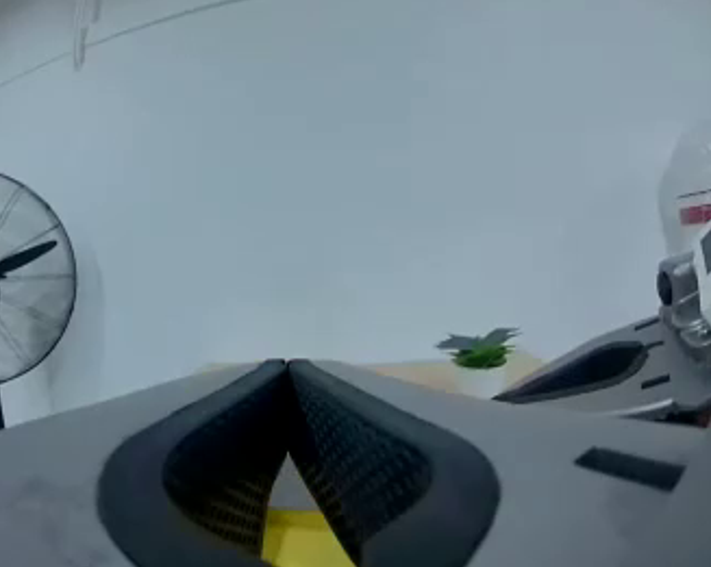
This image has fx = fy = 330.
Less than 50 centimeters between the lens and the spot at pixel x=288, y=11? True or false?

False.

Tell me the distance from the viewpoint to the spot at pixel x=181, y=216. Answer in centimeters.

98.2 centimeters.

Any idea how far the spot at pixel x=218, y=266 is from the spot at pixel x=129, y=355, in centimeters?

49.3 centimeters.

